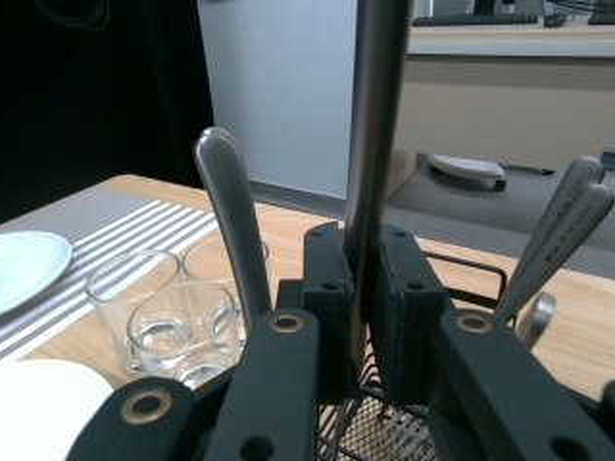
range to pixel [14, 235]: 55.2 cm
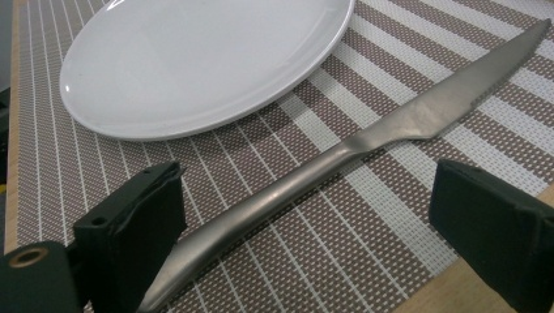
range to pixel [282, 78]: 14.4 cm
